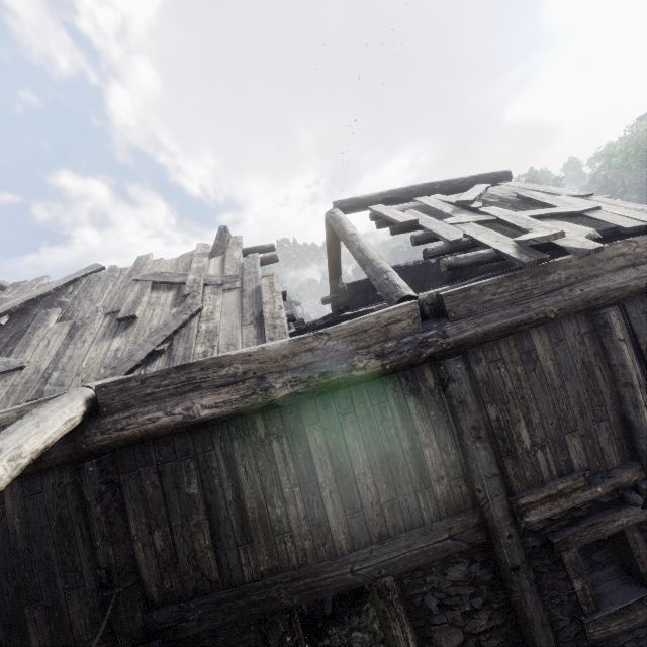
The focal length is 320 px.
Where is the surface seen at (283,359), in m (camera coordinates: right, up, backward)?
(-0.53, -0.48, -4.30)

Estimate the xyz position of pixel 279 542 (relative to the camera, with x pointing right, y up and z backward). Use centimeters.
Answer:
(-57, -281, -416)

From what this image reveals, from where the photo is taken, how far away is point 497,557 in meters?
4.24

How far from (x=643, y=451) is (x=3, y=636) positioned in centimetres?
854

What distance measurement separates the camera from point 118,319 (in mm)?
6188

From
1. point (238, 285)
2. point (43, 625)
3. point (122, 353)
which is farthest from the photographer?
point (238, 285)

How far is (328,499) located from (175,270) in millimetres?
6023

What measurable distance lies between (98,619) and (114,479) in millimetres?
1700

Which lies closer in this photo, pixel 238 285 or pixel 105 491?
pixel 105 491

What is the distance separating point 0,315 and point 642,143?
3920cm

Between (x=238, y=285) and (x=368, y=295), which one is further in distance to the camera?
(x=368, y=295)

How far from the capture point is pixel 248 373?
4.26 metres

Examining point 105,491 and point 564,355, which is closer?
point 105,491

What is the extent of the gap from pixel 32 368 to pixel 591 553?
11.4 meters

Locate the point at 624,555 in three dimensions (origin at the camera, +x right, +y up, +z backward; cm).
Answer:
(427, -330, -460)

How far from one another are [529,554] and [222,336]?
5.50 meters

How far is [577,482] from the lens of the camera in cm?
443

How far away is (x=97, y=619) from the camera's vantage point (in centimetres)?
396

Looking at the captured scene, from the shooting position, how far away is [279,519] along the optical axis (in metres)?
4.18

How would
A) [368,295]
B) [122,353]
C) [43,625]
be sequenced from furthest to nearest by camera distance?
[368,295] > [122,353] > [43,625]

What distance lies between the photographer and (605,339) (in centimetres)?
453

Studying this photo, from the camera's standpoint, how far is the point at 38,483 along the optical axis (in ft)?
13.0

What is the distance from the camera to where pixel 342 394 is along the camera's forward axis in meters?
4.35
